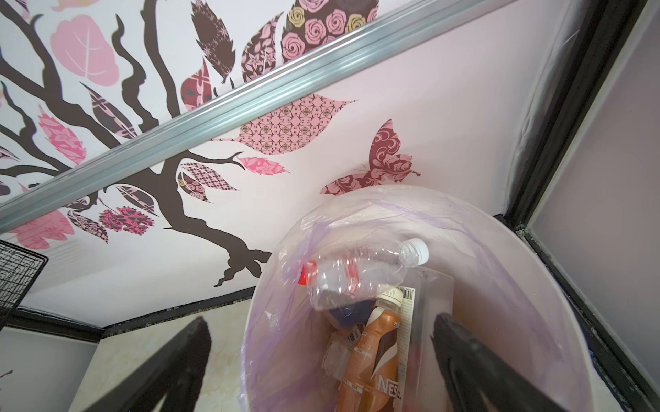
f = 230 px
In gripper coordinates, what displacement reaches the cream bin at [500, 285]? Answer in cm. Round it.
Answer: It's 17 centimeters to the right, 8 centimeters down and 10 centimeters forward in the gripper's frame.
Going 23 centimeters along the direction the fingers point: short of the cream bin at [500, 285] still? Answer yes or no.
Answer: no
